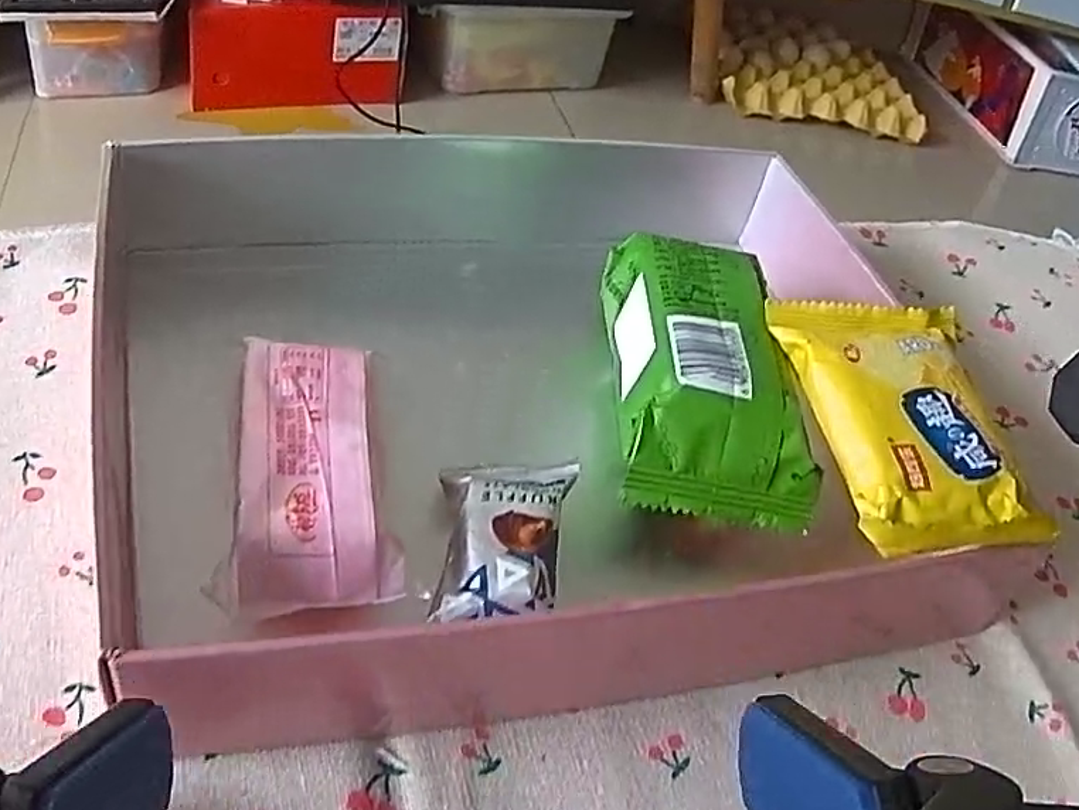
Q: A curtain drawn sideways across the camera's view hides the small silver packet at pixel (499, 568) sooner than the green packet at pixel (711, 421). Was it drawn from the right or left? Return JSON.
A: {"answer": "left"}
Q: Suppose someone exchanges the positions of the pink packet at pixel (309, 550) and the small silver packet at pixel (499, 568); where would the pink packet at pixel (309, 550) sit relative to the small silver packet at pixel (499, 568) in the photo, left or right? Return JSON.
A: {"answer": "right"}
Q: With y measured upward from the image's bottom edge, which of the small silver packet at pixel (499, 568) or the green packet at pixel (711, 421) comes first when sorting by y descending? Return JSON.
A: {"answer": "the green packet"}
